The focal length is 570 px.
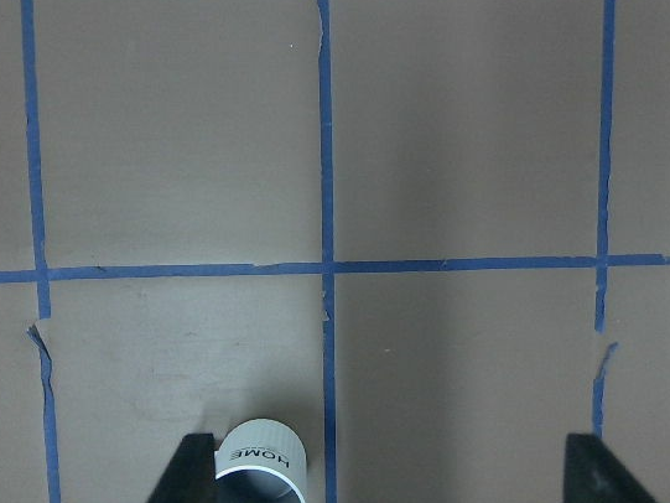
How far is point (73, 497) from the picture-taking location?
0.503 meters

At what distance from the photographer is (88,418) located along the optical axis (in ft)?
1.629

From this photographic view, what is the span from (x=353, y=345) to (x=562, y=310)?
186 mm

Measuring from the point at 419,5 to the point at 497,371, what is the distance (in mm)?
320

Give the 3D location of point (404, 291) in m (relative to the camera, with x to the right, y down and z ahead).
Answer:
(0.060, 0.035, 0.495)

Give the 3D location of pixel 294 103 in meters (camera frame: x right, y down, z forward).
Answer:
(-0.034, -0.123, 0.475)

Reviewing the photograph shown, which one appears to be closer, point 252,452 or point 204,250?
point 252,452

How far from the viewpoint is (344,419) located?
505 mm

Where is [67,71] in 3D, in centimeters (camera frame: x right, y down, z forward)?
(-21.8, -14.7, 46.6)

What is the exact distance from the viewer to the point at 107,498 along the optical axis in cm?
50.5

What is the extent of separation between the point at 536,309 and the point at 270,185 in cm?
25.5

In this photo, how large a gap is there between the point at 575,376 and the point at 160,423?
1.200ft

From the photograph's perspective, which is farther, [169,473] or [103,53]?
[103,53]

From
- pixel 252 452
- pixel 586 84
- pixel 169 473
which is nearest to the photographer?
pixel 169 473

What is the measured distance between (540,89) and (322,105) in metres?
0.185

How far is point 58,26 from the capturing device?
1.516 feet

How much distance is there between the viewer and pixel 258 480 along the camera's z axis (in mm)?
501

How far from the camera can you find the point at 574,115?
0.484 meters

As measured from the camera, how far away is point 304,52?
471mm

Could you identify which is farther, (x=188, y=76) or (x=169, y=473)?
(x=188, y=76)

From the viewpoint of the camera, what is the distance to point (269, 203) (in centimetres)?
48.3

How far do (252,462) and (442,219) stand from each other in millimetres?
247

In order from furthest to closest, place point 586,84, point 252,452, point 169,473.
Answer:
point 586,84 > point 252,452 > point 169,473
